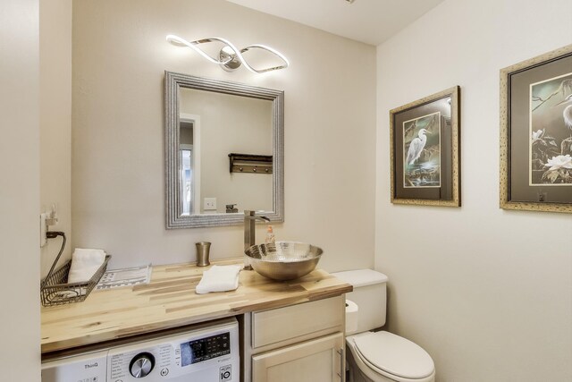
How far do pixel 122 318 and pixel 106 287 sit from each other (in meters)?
0.35

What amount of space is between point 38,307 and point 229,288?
0.59m

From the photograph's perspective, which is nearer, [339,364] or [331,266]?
[339,364]

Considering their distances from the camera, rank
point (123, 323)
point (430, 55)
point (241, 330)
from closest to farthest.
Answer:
point (123, 323), point (241, 330), point (430, 55)

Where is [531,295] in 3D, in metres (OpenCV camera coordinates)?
(1.12, 0.48, 1.13)

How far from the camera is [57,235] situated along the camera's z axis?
100 cm

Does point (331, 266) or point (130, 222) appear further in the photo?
point (331, 266)

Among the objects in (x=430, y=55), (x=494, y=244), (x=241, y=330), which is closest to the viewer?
(x=241, y=330)

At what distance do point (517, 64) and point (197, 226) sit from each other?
5.96ft

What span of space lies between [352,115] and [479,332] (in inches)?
60.6

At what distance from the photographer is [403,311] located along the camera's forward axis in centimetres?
175

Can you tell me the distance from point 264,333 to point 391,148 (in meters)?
1.50

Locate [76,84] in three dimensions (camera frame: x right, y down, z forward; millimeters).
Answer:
(-1030, -523, 1212)

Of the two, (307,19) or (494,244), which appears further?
(307,19)

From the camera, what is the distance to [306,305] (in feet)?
3.33

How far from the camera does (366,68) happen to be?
195 cm

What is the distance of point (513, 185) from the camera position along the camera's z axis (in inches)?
46.6

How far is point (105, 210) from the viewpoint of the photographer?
1262mm

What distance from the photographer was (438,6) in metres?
1.53

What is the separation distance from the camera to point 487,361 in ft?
4.20

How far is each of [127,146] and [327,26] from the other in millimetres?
1522

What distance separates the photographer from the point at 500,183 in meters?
1.23

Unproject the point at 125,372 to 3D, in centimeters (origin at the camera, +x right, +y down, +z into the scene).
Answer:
(-48, 54, 74)
